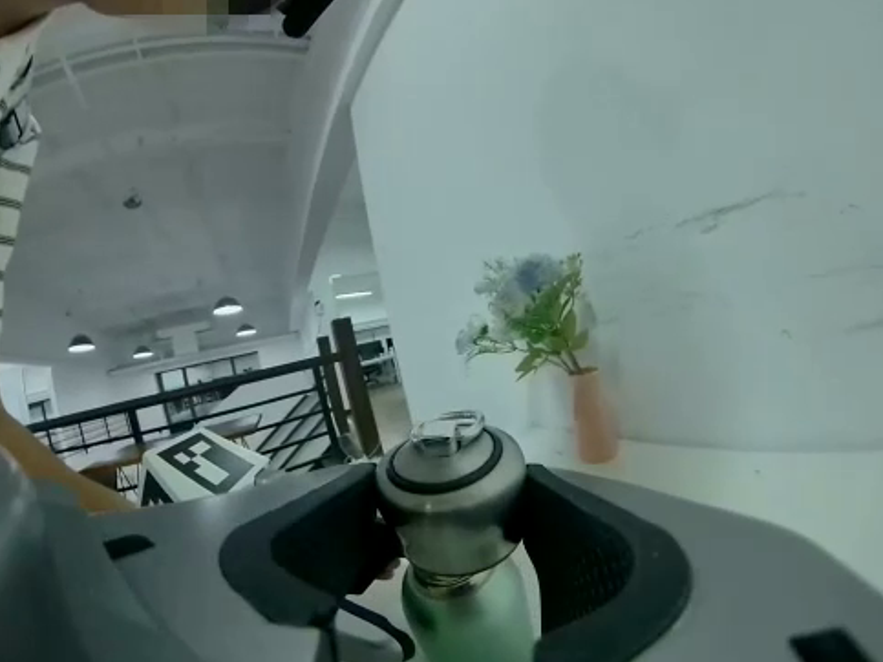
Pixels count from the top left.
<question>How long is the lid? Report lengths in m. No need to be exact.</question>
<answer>0.04</answer>
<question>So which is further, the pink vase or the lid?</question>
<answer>pink vase</answer>
